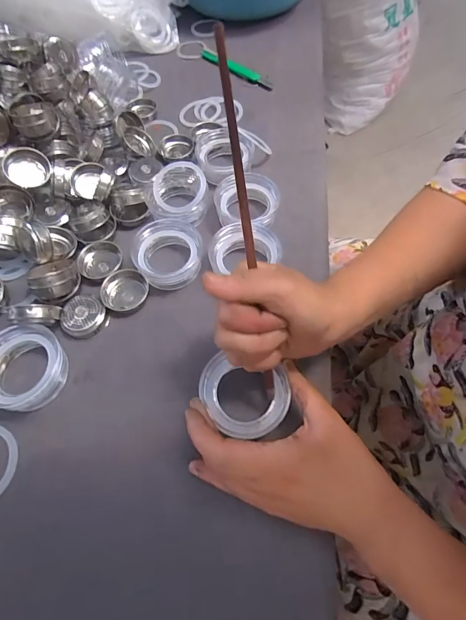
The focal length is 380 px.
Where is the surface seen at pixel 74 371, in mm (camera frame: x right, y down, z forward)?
(-142, 50, 339)

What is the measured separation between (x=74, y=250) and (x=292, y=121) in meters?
0.322

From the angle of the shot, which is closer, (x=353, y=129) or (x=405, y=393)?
(x=405, y=393)

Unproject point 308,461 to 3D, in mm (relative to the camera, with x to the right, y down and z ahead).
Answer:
(45, 89, 248)

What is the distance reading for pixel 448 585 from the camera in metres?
0.235

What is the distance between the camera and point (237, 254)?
391 millimetres

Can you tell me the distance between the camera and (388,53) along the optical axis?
1261 millimetres

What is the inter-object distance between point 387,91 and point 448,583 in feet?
5.285

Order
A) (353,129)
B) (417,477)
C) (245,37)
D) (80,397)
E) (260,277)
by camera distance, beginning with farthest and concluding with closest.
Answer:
(353,129) → (245,37) → (417,477) → (80,397) → (260,277)

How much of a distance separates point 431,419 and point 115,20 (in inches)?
26.28

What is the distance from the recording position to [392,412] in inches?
15.44

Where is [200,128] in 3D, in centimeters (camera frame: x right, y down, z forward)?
(-4.4, -24.3, 46.7)

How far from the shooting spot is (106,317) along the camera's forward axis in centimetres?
35.8

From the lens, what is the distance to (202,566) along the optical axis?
0.286 metres

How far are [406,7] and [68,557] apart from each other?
5.540ft

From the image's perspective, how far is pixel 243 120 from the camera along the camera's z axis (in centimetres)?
47.9

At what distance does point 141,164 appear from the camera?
0.424m

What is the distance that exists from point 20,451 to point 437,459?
34.3 cm

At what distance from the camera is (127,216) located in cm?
42.3

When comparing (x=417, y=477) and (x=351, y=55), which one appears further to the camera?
(x=351, y=55)

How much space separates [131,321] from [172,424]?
0.335 feet

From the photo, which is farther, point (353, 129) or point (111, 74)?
point (353, 129)

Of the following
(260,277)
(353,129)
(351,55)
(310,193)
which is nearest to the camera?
(260,277)
